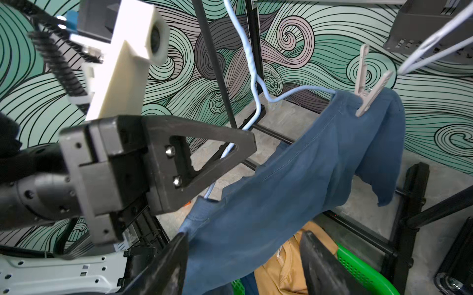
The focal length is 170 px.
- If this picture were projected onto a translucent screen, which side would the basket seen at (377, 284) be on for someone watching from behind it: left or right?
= left
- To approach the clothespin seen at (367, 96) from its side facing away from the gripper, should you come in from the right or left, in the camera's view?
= right
